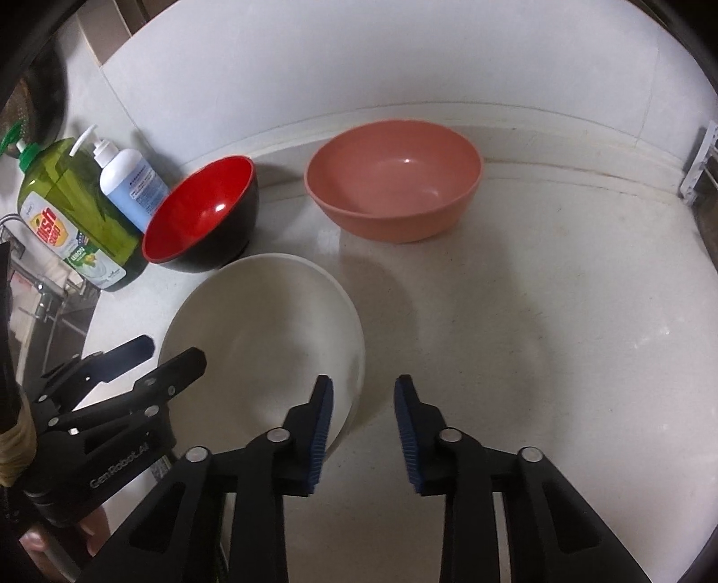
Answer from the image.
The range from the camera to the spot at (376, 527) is 12.2 cm.
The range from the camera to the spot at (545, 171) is 21.7 cm.
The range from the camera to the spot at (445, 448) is 7.1 cm.
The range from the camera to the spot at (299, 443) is 7.5 cm.
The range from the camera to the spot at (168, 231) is 21.0 cm.
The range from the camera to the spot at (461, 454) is 6.7 cm.
